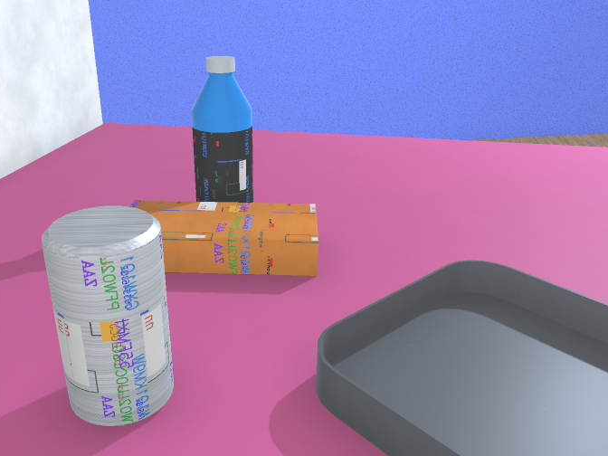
Q: hey which is further back, the spot at pixel (601, 341) or the can at (110, 312)
A: spot at pixel (601, 341)
Q: Camera-to-box at (237, 237) range in cm?
A: 51.0
Q: Is the spot at pixel (50, 252) in front of the bottle at (223, 137), as seen from the camera?
A: Yes
Q: What depth would a depth sensor at the camera report for the spot at pixel (243, 417) in cm?
A: 35.6
Q: The spot at pixel (413, 360) — depth in cm?
A: 41.1
Q: depth of the spot at pixel (363, 300)
(Unit: cm)
A: 48.9
